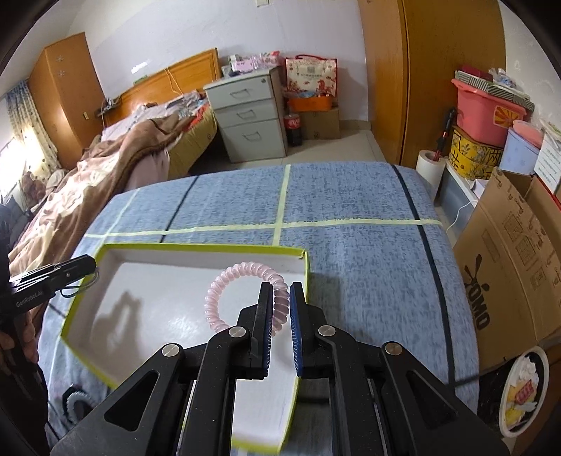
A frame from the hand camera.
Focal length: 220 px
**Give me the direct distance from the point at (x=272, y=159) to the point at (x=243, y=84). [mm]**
525 mm.

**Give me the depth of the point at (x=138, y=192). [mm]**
361 mm.

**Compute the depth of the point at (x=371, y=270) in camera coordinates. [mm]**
176 mm.

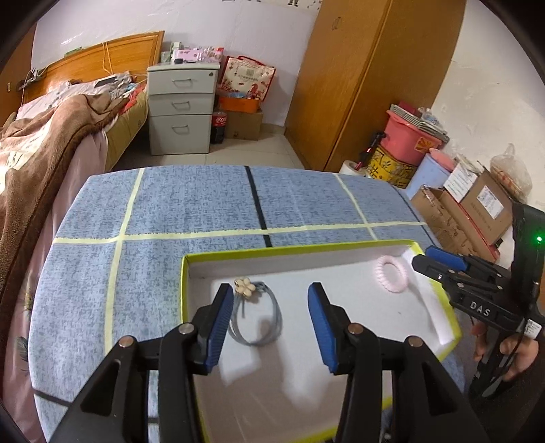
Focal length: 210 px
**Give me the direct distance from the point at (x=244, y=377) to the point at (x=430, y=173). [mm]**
1058 mm.

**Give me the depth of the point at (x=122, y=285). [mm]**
147 mm.

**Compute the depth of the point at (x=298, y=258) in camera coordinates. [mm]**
187 mm.

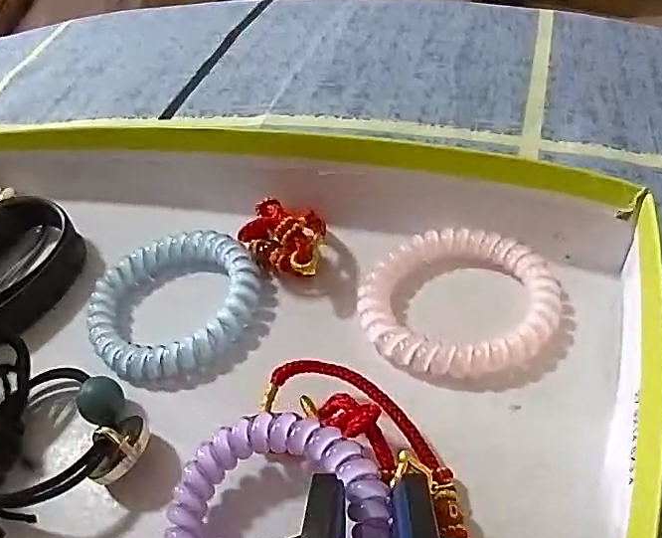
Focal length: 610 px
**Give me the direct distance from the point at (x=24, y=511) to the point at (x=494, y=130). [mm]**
200 mm.

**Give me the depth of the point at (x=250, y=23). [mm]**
311 mm.

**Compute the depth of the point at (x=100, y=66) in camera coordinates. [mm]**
314 mm.

